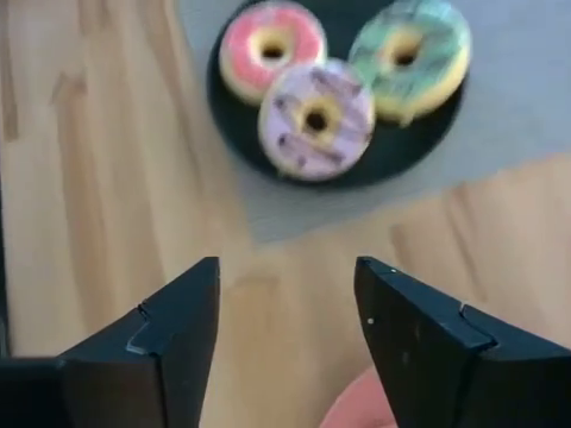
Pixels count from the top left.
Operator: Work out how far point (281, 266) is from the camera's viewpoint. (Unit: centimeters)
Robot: 29.7 cm
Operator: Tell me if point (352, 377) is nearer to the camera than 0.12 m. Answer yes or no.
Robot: no
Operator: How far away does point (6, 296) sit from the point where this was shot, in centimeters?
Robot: 31.1 cm
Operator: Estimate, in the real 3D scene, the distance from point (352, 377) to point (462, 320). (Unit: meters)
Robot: 0.226 m
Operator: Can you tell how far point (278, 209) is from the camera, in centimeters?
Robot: 30.7 cm
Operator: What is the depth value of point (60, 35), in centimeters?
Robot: 37.0 cm
